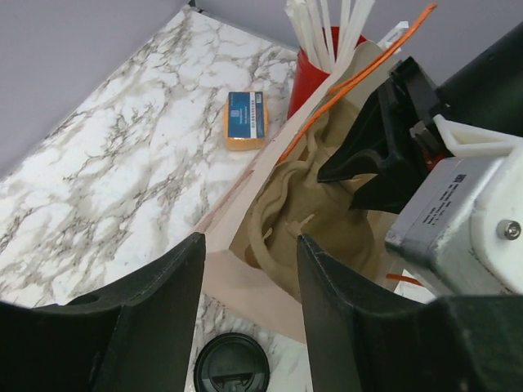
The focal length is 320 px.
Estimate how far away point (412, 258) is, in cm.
9.8
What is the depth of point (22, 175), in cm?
50.7
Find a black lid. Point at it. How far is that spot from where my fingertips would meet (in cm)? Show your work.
Where the fingertips would meet: pixel (249, 240), depth ≈ 14.9 cm
Black lid: pixel (231, 363), depth ≈ 40.3 cm
Ahead = object depth - fingertip depth = 40.3 - 14.9 = 25.4 cm
Right of the fingertips ≈ -3.4 cm
Down from the fingertips ≈ 18.8 cm
Distance = sqrt(ahead^2 + right^2 + down^2) = sqrt(25.4^2 + (-3.4)^2 + 18.8^2) = 31.8 cm
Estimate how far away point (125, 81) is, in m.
0.605
